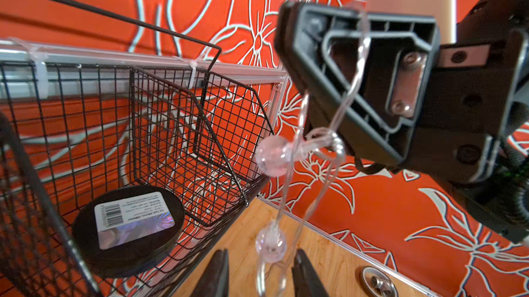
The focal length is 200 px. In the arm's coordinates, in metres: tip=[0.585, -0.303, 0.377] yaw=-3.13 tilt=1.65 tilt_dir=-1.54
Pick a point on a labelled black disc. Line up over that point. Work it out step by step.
Labelled black disc: at (126, 229)
Going straight down, the gripper lands at: (262, 259)
Offset right in the image ~ -0.099 m
Offset up in the image ~ 0.059 m
Image right, in the arm's axes = (cos(yaw), sin(yaw)) = (cos(-3.13), sin(-3.13)) = (-1.000, -0.012)
Image up, in the arm's axes = (-sin(yaw), cos(yaw)) = (0.012, -1.000)
Move = offset right * image right + offset up * image up = -0.099 * (-1.000, -0.012) + 0.059 * (0.012, -1.000) = (0.100, -0.058) m
New position = tip + move = (0.585, -0.303) + (0.100, -0.058) = (0.685, -0.361) m
Distance to move = sqrt(0.100**2 + (-0.058)**2) = 0.116 m
Lined up to begin with (within 0.02 m)? 0.116 >= 0.02, so no
